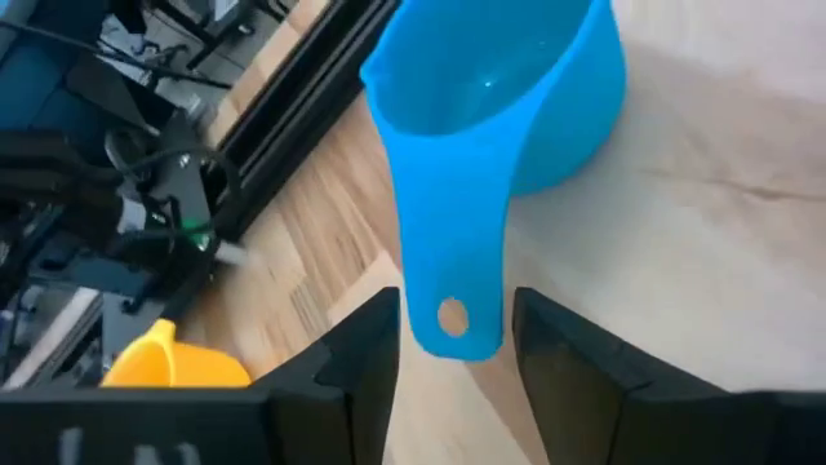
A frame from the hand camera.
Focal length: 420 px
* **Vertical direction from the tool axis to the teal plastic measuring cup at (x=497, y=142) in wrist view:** Up.
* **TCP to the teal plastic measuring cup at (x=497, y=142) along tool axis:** 1.5 cm.
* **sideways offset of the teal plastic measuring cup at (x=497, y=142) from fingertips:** Right 1.0 cm.
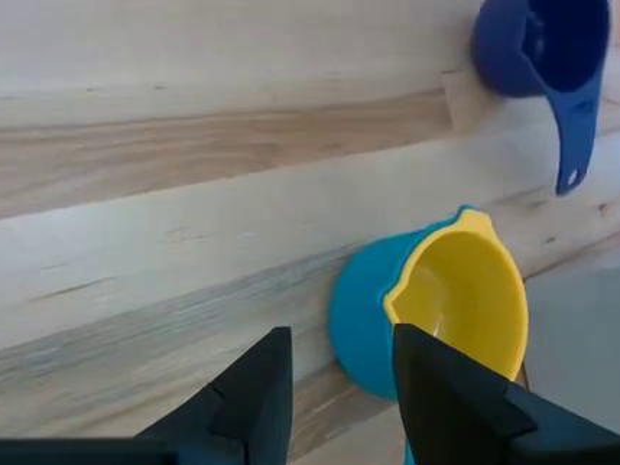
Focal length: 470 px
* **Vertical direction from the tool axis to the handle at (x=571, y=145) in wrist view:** Up.
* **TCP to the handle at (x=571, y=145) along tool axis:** 19.6 cm.
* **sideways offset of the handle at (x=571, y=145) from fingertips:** Right 15.6 cm.
